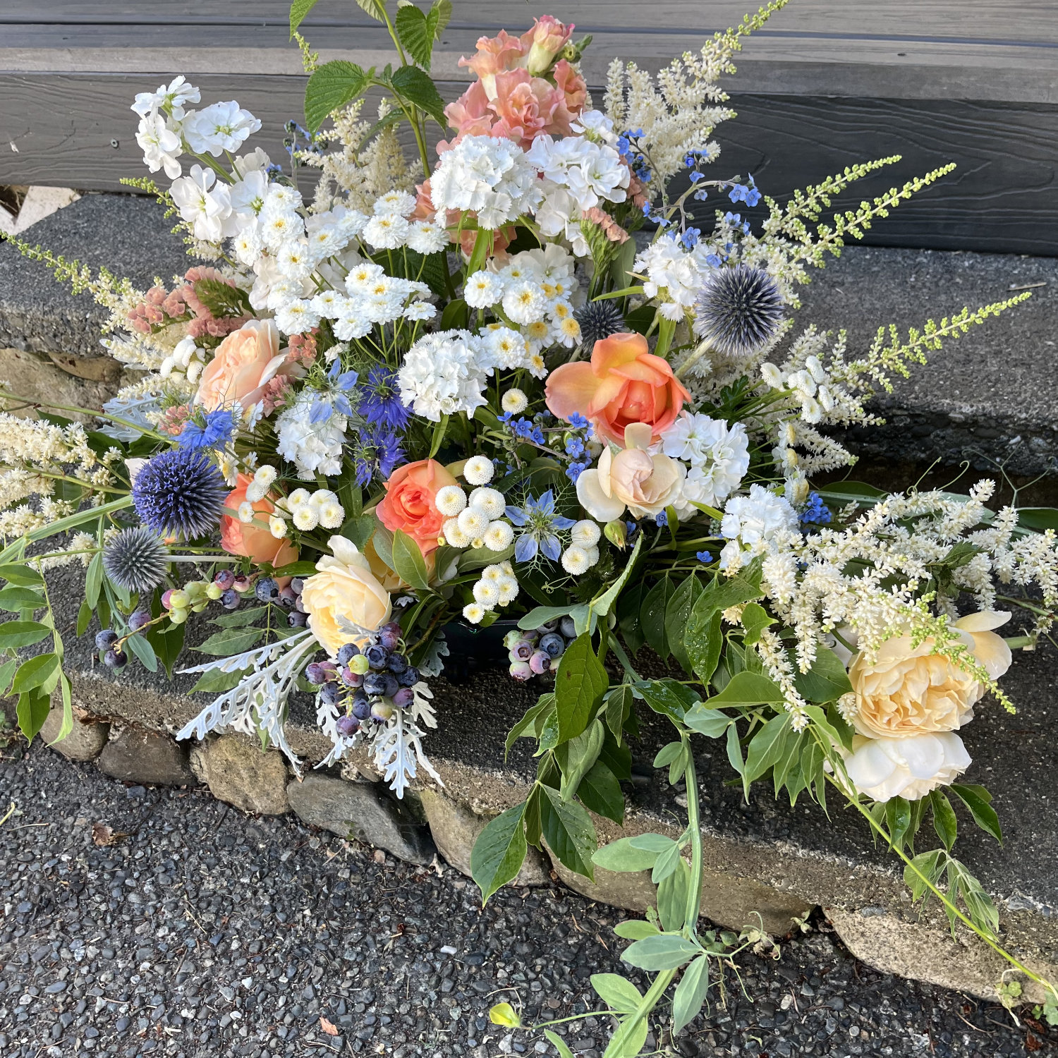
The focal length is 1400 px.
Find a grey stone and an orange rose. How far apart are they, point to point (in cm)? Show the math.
Grey stone: pixel (360, 816), depth ≈ 99.5 cm
Orange rose: pixel (618, 388), depth ≈ 72.9 cm
Offset in the image plane ≈ 32.4 cm
Depth offset = 99.5 - 72.9 = 26.6 cm
Total distance = √(offset in the image plane² + depth offset²) = √(32.4² + 26.6²) = 41.9 cm
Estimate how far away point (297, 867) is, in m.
1.00
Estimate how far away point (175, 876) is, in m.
1.00
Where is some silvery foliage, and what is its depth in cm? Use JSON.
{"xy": [256, 692], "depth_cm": 79.4}
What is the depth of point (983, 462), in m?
0.99
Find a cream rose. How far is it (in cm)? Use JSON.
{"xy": [925, 683], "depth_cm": 71.2}
